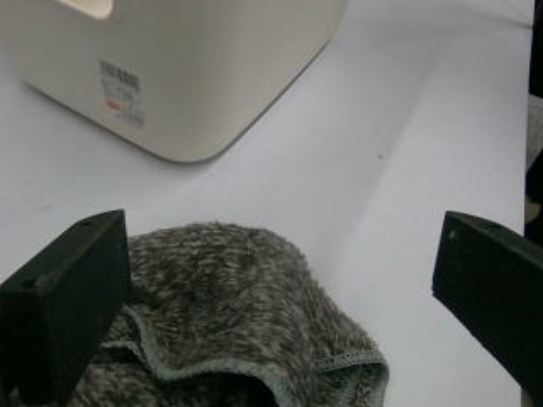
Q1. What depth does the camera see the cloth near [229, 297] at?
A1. 14 cm

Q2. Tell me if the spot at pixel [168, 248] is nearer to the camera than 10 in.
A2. yes

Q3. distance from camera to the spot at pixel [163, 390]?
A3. 12 cm

